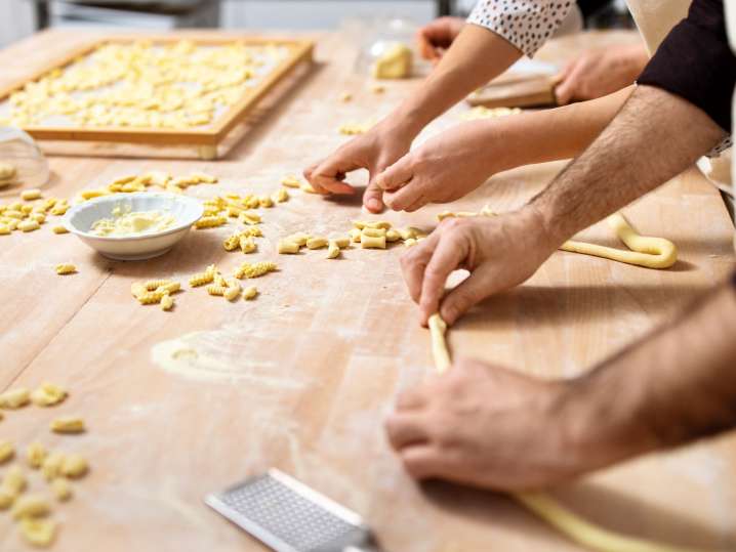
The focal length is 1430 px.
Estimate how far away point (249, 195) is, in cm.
146.4
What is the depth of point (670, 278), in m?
1.253
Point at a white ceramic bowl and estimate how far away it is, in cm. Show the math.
Position in the image: (139, 242)
Endpoints: (67, 228), (201, 215)
Span in pixels = sqrt((201 - 67)^2 + (228 - 215)^2) = 135 px
Physical span ≈ 12.5 cm
Depth = focal length * physical span / span in pixels = 1430 * 12.5 / 135 = 132.4 cm
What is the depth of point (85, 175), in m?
1.554
